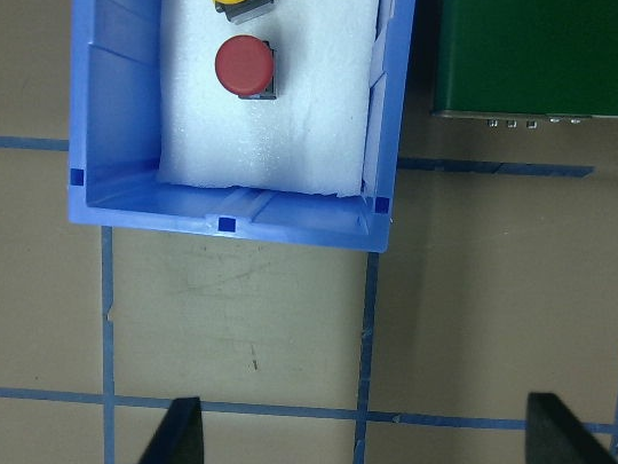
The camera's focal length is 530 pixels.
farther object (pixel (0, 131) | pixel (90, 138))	pixel (0, 131)
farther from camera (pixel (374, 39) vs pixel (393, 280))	pixel (393, 280)
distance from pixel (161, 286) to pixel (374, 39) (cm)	28
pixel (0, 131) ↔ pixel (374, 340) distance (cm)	38
